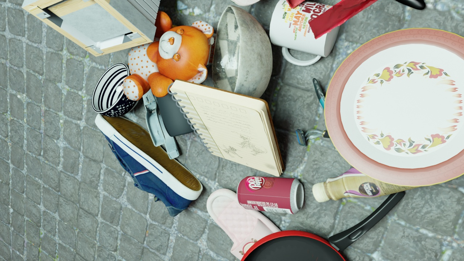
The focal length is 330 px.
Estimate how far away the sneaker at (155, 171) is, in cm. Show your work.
Opposite edges: (96, 116), (190, 204)
Real span across the line of sight ≈ 28.6 cm
Span in the image = √((190 − 96)² + (204 − 116)²) = 129 px
Depth = focal length × real span ÷ span in the image = 330 × 28.6 ÷ 129 = 73.2 cm
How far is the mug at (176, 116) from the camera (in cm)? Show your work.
Opposite edges: (159, 97), (182, 134)
Real span across the line of sight ≈ 8.9 cm
Span in the image = √((182 − 159)² + (134 − 97)²) = 44 px
Depth = focal length × real span ÷ span in the image = 330 × 8.9 ÷ 44 = 66.8 cm
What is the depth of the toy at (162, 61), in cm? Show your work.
Opposite edges: (128, 56), (209, 56)
Real span across the line of sight ≈ 14.5 cm
Span in the image = 209 − 128 = 81 px
Depth = focal length × real span ÷ span in the image = 330 × 14.5 ÷ 81 = 59.1 cm
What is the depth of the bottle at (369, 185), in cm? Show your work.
Opposite edges: (313, 197), (414, 187)
Real span across the line of sight ≈ 16.3 cm
Span in the image = √((414 − 313)² + (197 − 187)²) = 101 px
Depth = focal length × real span ÷ span in the image = 330 × 16.3 ÷ 101 = 53.3 cm
